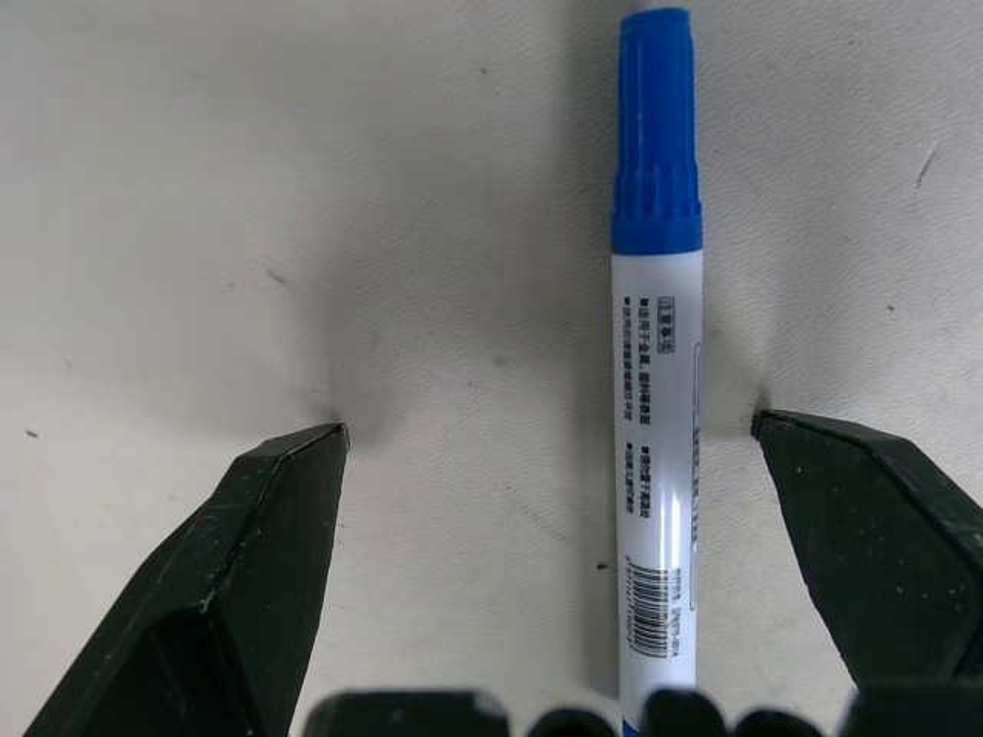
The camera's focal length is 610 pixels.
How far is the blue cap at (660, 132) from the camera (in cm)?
8.0
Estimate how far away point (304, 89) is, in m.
0.09
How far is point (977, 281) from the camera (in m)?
0.10
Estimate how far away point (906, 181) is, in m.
0.09
